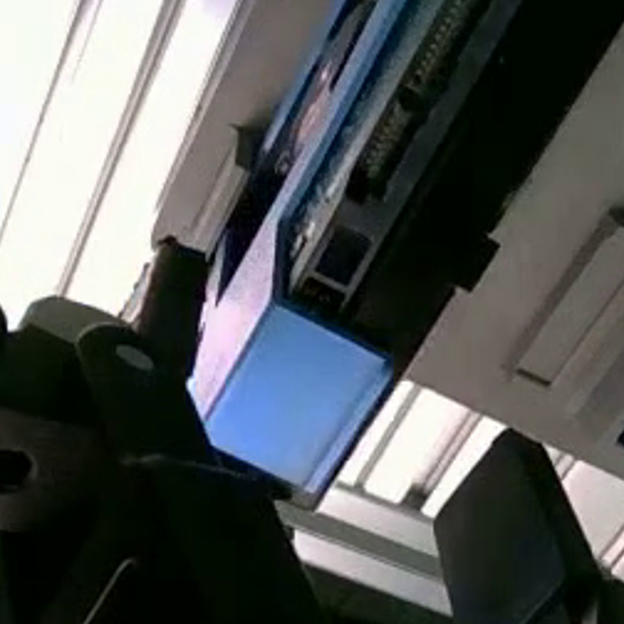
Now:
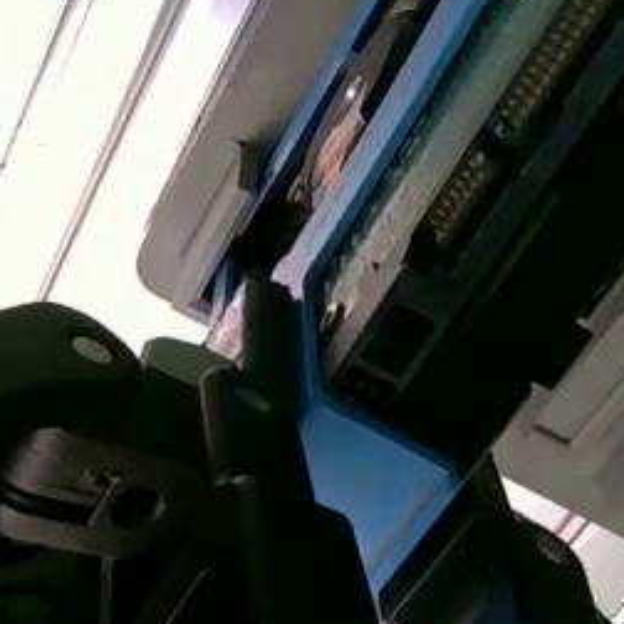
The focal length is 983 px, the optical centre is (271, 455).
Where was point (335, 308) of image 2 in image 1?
[300, 240]
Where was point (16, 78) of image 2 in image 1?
[35, 82]
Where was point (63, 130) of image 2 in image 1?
[78, 125]
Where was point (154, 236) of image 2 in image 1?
[166, 213]
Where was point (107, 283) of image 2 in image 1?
[125, 261]
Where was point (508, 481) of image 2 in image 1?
[499, 424]
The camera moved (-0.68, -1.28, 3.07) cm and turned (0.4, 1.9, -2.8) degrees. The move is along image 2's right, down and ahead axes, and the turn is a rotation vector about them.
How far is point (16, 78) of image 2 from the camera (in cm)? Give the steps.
Same point in image 1: (35, 82)
Lens distortion: small
With the camera's turn undone = (35, 82) rotated by (-0.4, -1.9, 2.8) degrees = (19, 75)
Shift in x = 19 - 16 = 3 px, too small to triangulate
Depth by eye ≈ 24.2 cm
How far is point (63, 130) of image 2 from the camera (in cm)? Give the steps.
Same point in image 1: (78, 125)
Lens distortion: small
With the camera's turn undone = (78, 125) rotated by (-0.4, -1.9, 2.8) degrees = (61, 121)
Shift in y = 121 - 130 = -9 px, too small to triangulate
Depth by eye ≈ 24.9 cm
